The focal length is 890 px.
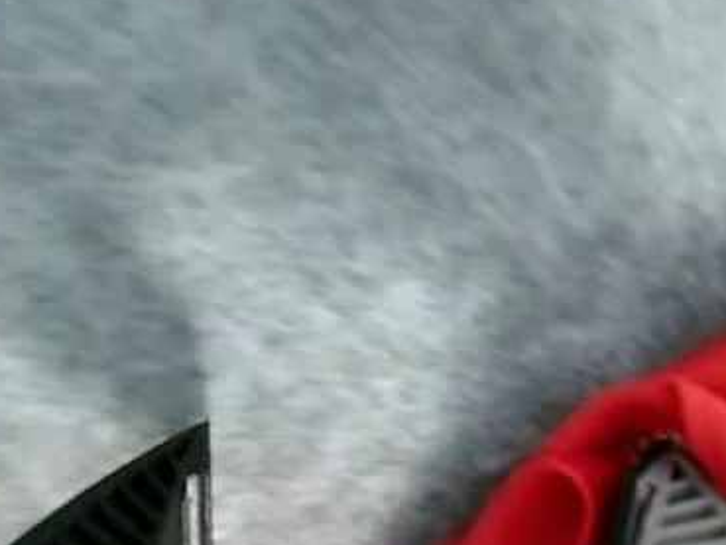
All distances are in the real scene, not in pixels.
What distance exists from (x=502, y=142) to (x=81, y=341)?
58 millimetres

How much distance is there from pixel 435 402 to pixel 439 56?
0.147 feet

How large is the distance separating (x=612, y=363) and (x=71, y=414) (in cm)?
7.2

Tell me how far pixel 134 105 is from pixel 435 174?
0.120 feet

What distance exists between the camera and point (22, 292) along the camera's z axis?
0.108 metres

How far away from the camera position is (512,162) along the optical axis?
0.111 metres

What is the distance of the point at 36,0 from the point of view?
98 mm

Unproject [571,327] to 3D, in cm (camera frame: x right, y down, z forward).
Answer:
(2.7, 0.7, 12.0)

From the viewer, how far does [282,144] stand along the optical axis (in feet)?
0.349

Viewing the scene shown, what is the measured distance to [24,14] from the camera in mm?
98

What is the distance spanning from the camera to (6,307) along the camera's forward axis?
0.108 m

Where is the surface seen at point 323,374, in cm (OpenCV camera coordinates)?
(-0.5, 1.3, 11.7)

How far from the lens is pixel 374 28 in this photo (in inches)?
4.09

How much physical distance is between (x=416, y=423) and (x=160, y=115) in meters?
0.053

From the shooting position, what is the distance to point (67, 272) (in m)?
0.108

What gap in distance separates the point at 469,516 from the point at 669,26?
69mm

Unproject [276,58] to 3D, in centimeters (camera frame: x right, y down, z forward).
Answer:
(-1.0, -2.5, 10.3)

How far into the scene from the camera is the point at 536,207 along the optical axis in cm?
11.3
